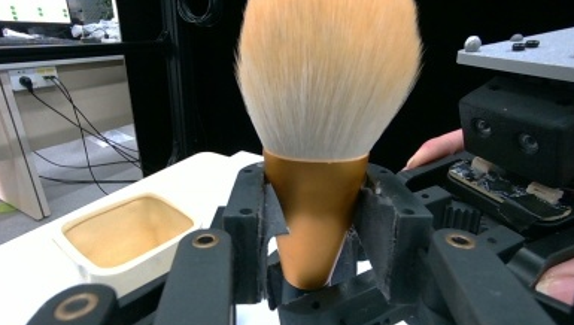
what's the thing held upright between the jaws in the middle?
it's a brush with soft, fluffy bristles.
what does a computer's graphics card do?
it handles the work of drawing images and video for the screen.
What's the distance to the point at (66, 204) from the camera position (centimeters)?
157.6
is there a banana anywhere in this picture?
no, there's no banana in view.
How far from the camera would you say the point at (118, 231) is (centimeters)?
26.5
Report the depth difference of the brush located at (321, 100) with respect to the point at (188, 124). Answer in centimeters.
-126.4
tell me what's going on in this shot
a black gripper is holding a fluffy brush with a copper-coloured handle above a white surface, with a cream container to the left, part of a hand on the right and a desk with cables in the background.
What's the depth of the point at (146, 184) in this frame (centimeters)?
56.2
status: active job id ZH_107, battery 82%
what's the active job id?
it's ZH_107
